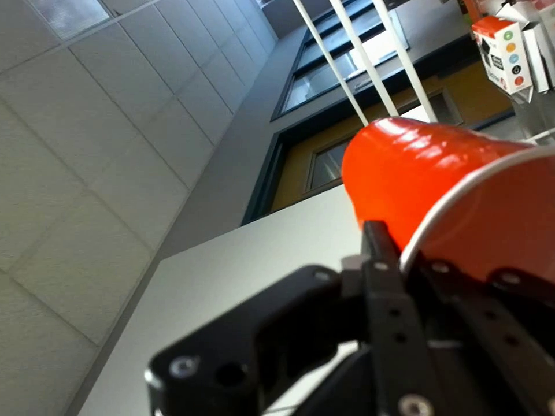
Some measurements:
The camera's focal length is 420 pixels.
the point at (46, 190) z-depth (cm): 229
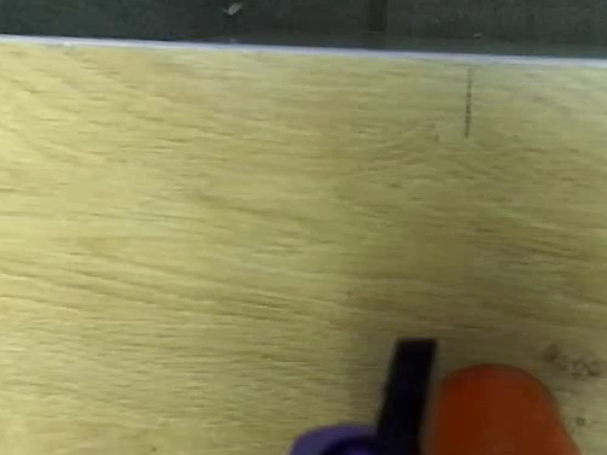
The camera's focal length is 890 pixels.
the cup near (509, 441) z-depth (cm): 27
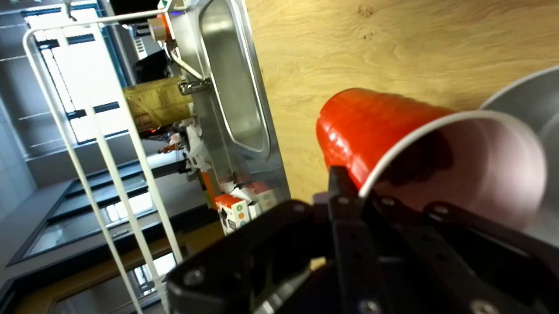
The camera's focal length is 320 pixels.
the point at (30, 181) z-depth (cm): 473
